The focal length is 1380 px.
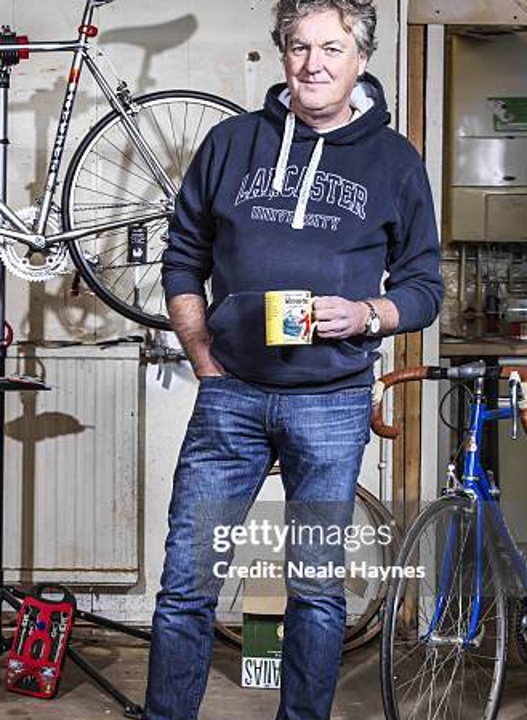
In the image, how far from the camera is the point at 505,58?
5.68 meters

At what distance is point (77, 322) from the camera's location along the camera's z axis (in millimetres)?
4259

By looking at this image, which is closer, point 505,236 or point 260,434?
point 260,434

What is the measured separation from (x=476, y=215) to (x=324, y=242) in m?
3.31

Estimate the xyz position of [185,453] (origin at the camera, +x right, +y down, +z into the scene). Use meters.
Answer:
(-0.15, 0.18, 2.62)

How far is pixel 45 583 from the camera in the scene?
4.02 meters

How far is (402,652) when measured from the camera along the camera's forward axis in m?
3.10

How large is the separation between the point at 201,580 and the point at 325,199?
736mm

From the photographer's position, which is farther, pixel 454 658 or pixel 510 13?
pixel 510 13

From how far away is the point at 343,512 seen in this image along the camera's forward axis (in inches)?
102

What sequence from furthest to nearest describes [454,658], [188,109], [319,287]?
1. [188,109]
2. [454,658]
3. [319,287]

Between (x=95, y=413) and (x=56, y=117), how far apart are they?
91cm

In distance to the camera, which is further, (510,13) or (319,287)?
(510,13)

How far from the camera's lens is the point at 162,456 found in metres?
4.25

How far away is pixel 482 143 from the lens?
5.73m

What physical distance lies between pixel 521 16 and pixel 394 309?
220cm

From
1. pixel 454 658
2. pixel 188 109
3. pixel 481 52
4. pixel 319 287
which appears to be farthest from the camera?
pixel 481 52

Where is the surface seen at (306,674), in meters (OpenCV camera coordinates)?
(0.08, 0.59, 2.58)

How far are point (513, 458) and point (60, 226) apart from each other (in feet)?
8.08

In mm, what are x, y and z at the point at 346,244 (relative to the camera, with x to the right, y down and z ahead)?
(153, -213, 2535)

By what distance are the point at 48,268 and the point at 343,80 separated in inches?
61.4

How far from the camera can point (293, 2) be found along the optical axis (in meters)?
2.58

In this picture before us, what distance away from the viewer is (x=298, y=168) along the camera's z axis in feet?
8.38
